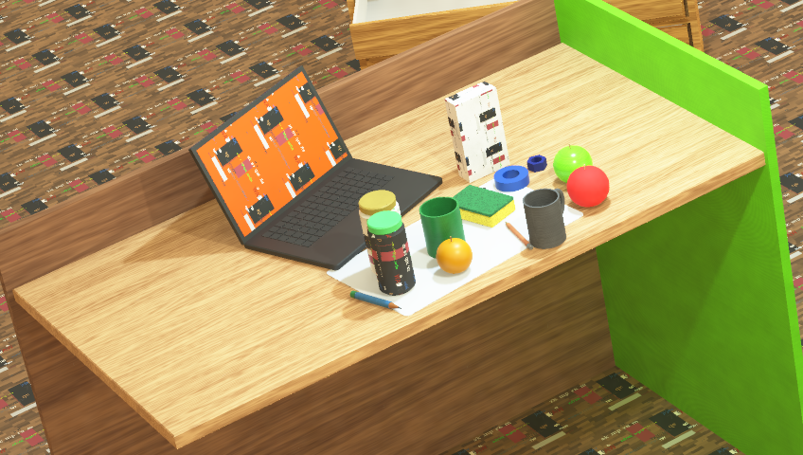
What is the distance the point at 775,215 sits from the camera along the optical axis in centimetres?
531.7

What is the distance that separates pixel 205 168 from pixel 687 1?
2.053m

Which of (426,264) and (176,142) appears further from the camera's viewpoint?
(176,142)

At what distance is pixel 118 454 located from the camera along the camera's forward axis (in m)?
5.583

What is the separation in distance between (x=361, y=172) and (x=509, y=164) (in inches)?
11.16

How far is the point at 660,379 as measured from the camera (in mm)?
6010

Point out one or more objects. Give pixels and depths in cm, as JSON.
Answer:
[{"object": "box", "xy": [477, 132], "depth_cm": 532.0}]

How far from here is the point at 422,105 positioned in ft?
18.546

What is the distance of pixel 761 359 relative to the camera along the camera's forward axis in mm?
5588

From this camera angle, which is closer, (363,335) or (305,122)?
(363,335)

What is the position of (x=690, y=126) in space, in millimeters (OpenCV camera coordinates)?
(541, -188, 5389)

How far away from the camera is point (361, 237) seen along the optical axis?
522.6cm

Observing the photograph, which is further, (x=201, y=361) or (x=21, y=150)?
(x=21, y=150)

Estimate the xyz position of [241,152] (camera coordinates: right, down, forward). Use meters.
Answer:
(-0.294, -0.139, 5.314)

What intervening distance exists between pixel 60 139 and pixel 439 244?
2632mm

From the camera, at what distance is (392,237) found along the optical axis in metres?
4.990

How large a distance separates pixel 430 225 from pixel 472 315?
0.840m

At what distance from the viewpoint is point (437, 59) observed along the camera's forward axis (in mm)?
5640
